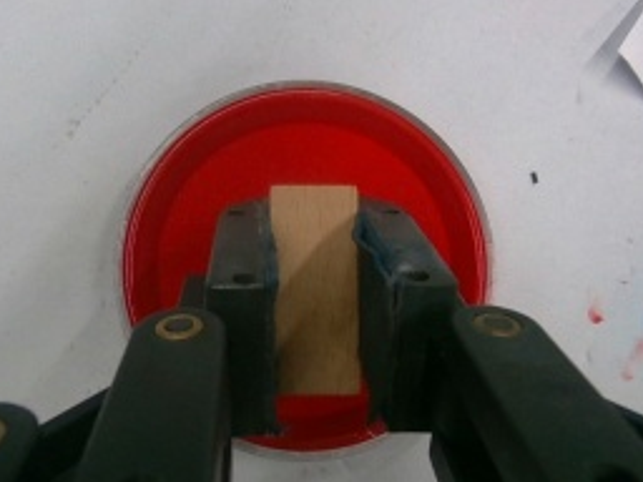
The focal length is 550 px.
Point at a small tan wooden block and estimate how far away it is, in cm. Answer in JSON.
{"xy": [312, 209], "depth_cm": 9.8}
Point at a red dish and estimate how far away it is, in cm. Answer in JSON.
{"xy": [295, 134], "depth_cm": 11.7}
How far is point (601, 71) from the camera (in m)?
0.13
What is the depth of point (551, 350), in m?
0.07
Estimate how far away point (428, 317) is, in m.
0.08
